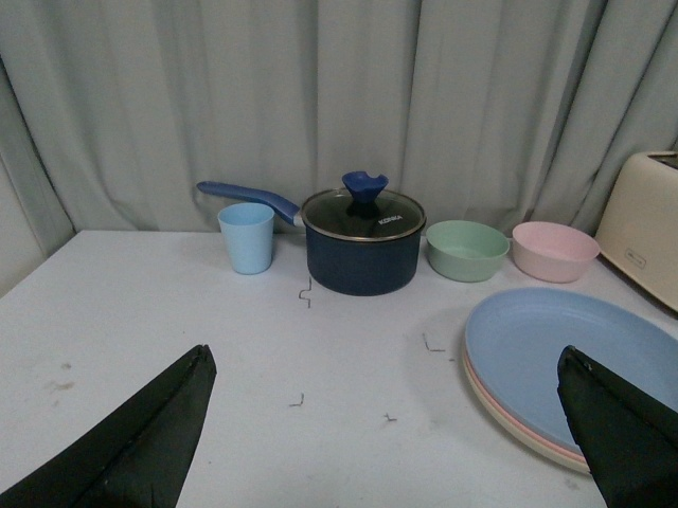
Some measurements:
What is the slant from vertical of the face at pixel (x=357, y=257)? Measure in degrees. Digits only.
7
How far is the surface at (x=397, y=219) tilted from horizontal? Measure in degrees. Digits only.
7
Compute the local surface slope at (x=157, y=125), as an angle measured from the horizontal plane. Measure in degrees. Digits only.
83
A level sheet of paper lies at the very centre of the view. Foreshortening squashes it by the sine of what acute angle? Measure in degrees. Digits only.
30
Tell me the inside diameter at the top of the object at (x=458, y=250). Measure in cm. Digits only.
11.3
